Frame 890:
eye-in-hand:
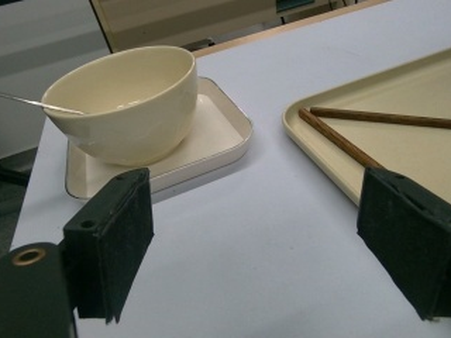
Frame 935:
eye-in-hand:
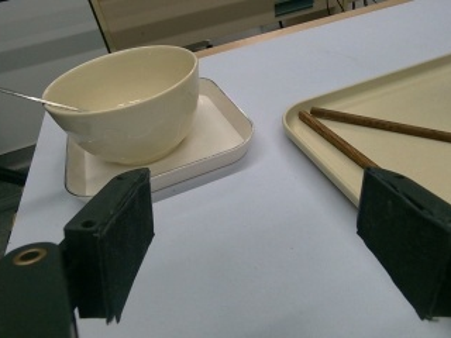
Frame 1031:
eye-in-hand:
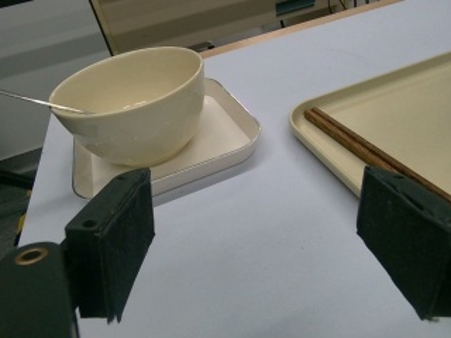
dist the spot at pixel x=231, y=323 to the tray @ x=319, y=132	162 mm
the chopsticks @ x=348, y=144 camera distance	224 mm
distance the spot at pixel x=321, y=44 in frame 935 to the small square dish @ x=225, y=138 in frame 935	241 mm
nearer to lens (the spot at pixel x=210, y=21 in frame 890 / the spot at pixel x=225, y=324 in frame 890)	the spot at pixel x=225, y=324 in frame 890
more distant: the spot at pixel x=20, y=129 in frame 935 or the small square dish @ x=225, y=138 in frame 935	the spot at pixel x=20, y=129 in frame 935
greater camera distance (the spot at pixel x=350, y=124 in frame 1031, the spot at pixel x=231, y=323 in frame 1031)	the spot at pixel x=350, y=124 in frame 1031
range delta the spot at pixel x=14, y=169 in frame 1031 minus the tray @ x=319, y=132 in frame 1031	1183 mm
